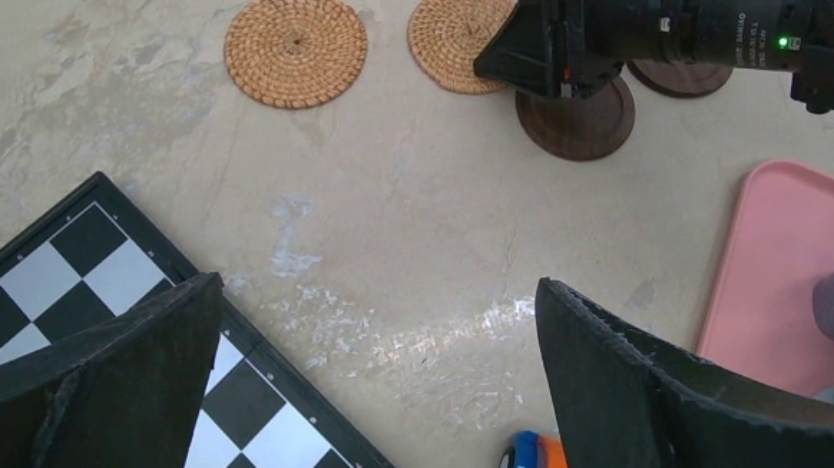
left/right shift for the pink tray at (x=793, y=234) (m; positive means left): -0.282
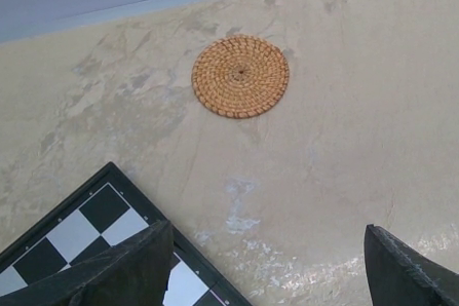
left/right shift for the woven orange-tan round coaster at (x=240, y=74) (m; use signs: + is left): +0.044
